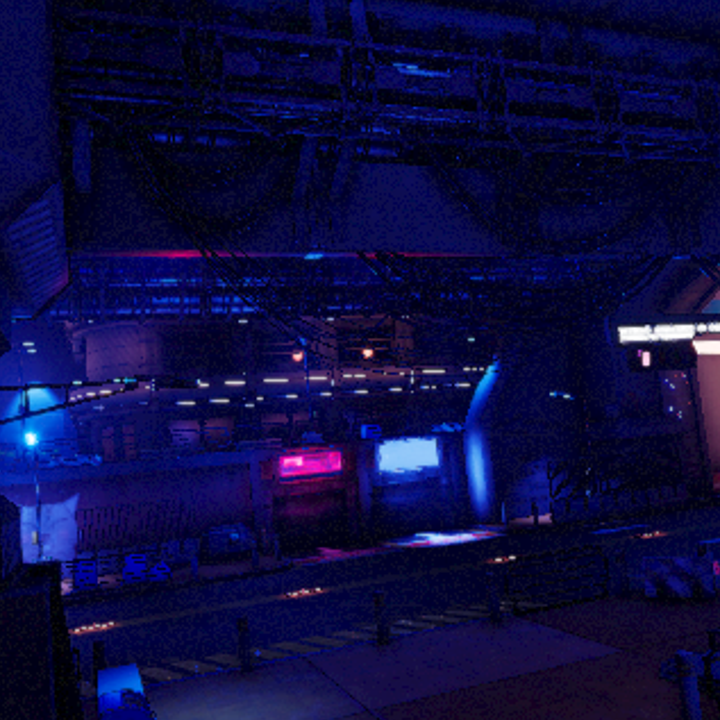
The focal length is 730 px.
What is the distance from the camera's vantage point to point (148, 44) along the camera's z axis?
1114cm

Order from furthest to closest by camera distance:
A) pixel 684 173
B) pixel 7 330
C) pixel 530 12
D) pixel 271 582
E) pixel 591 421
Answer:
pixel 591 421, pixel 271 582, pixel 684 173, pixel 530 12, pixel 7 330

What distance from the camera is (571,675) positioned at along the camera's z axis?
1190 centimetres

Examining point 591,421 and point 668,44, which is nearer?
point 668,44

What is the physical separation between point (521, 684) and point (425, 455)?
2536 cm

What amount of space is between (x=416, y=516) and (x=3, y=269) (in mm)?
29008

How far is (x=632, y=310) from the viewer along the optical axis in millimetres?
36408

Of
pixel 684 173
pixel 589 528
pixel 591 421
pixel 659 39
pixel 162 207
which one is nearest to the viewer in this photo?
pixel 162 207

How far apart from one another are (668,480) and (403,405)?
15332 millimetres

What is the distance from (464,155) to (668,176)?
5.40m

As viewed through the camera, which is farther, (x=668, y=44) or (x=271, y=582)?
(x=271, y=582)

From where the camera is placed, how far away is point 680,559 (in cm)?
1660

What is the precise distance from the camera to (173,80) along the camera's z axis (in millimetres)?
11388

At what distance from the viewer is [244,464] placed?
3431cm

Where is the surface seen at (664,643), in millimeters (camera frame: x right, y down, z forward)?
(5570, 5207, 13116)

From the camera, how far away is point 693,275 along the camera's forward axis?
3466cm

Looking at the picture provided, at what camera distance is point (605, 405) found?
37159 mm

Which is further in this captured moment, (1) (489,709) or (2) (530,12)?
(2) (530,12)

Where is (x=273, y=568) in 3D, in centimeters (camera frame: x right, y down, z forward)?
(-329, 803, 2767)

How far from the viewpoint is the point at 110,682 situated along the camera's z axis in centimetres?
1161

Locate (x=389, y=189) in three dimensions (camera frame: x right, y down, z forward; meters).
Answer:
(0.67, -3.77, 16.25)

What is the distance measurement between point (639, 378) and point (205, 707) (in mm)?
30344

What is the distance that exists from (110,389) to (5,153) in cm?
3030
